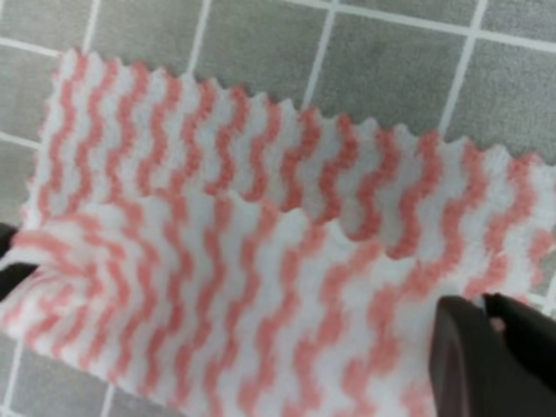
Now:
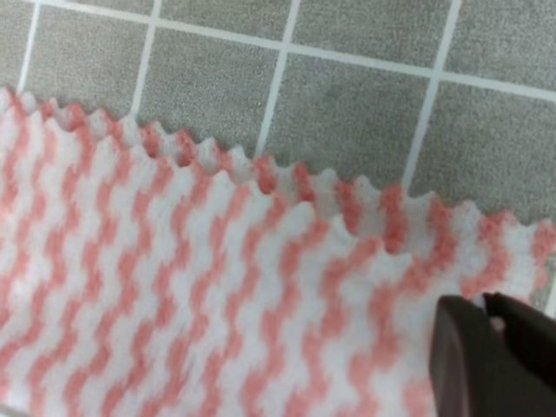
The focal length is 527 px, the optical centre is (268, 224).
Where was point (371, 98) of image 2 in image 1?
[412, 54]
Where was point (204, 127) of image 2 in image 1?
[256, 82]
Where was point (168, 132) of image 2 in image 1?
[223, 87]
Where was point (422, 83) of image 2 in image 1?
[460, 41]
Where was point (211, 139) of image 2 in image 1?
[263, 93]
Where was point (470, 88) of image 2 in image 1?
[503, 45]
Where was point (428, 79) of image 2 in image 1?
[466, 37]
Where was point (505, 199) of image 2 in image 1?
[531, 146]
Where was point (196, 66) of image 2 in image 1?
[250, 25]
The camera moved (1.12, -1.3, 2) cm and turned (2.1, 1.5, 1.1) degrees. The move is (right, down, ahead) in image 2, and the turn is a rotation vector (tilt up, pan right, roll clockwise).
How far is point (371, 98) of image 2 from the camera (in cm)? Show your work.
In image 1: (412, 54)
Lens distortion: small
Corrected for the turn = (412, 54) rotated by (-2.1, -1.5, -1.1) degrees = (393, 74)
Shift in y = 74 - 98 = -24 px
Pixels from centre = 74 - 224 = -150 px
Depth = (focal length × move down - pixels from centre × move ahead) / shift = (527 × (-1.3) - (-150) × 2) / (-24) = (-685.1 - (-300)) / (-24) = -385.1 / (-24) = 16.0 cm
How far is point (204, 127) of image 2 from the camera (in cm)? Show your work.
In image 1: (256, 82)
Lens distortion: small
Corrected for the turn = (256, 82) rotated by (-2.1, -1.5, -1.1) degrees = (240, 103)
Shift in x = 240 - 204 = 36 px
Pixels from centre = 240 - 268 = -28 px
Depth = (focal length × move right - pixels from centre × move ahead) / shift = (527 × 1.12 - (-28) × 2) / 36 = (590.24 - (-56)) / 36 = 646.24 / 36 = 18.0 cm
